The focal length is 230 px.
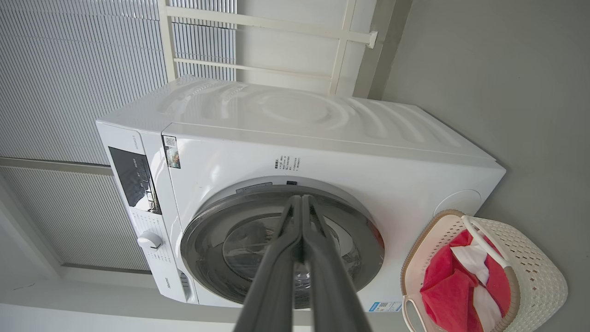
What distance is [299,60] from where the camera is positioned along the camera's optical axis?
3.774 feet

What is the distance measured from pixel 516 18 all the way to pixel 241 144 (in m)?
0.623

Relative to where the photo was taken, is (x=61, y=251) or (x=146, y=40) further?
(x=61, y=251)

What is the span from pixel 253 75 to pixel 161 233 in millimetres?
921

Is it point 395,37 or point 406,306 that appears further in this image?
point 395,37

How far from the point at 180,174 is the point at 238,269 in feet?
1.057

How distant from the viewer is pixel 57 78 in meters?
1.165

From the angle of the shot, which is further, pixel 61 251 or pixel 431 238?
pixel 61 251

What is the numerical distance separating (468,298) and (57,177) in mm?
2205

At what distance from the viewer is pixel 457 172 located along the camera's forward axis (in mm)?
433

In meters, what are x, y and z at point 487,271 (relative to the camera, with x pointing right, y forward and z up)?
(0.358, 0.402, -0.193)

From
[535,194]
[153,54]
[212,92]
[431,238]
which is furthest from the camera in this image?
[153,54]

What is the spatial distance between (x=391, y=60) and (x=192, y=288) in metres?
1.164

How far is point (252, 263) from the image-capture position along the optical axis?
0.600 metres

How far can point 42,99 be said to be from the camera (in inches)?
47.88

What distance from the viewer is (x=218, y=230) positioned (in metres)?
0.483

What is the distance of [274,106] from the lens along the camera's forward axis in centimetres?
57.1

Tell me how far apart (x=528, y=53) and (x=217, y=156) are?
2.074ft

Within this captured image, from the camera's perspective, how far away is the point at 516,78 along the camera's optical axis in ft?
1.448

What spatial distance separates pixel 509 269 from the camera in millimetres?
312

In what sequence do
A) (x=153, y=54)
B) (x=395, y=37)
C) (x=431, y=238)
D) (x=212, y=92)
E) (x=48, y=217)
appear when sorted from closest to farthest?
(x=431, y=238), (x=212, y=92), (x=395, y=37), (x=153, y=54), (x=48, y=217)

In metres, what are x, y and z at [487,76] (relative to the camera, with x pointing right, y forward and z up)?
(0.458, 0.516, 0.212)

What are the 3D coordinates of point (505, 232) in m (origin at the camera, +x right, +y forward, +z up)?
(0.376, 0.386, -0.116)
